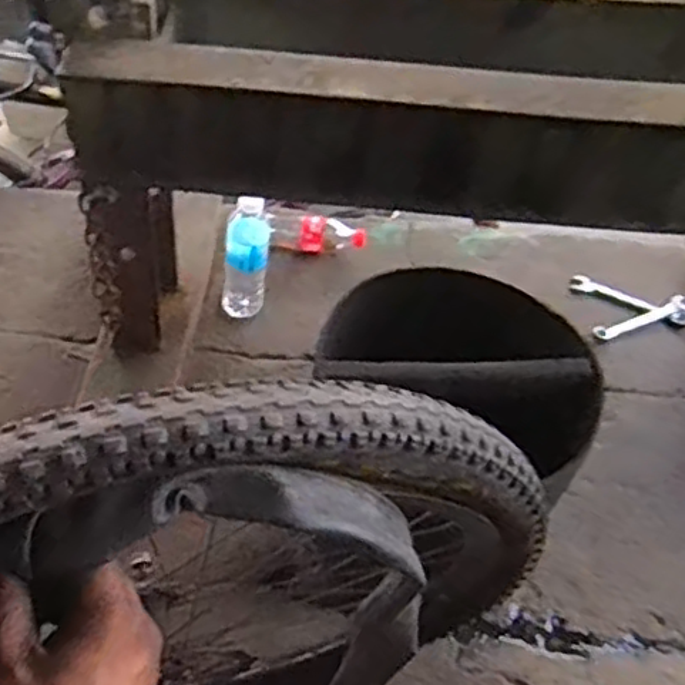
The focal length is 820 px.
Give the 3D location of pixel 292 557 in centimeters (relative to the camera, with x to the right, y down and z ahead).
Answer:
(-6.9, 28.3, 107.3)

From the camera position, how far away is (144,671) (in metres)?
0.39

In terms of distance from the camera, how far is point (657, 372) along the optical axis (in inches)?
51.00

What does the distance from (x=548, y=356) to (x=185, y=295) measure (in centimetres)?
51.5

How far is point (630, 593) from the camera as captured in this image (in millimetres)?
1069

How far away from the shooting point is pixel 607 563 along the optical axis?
1095 millimetres

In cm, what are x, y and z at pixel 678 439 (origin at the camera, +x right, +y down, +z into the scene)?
(46.3, 13.7, 122.3)

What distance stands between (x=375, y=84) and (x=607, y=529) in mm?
683

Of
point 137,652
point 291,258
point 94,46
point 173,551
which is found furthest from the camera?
point 291,258

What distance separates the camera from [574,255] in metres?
1.42

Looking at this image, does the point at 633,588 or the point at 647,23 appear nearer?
the point at 647,23

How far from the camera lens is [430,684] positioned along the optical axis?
3.201 ft

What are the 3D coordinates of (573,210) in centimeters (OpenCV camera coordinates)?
(22.3, -13.0, 85.6)

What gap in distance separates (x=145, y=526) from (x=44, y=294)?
998 mm

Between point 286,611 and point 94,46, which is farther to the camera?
point 286,611

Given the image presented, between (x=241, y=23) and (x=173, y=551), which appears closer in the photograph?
(x=241, y=23)

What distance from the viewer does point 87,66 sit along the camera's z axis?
0.75 meters

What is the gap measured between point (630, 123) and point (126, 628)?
61.9 centimetres

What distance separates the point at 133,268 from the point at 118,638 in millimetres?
714

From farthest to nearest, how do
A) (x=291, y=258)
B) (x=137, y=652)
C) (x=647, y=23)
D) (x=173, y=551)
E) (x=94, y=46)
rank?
(x=291, y=258)
(x=173, y=551)
(x=647, y=23)
(x=94, y=46)
(x=137, y=652)

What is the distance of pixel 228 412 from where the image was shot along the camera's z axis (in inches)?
16.20

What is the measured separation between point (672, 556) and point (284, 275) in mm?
674

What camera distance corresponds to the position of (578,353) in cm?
89.2
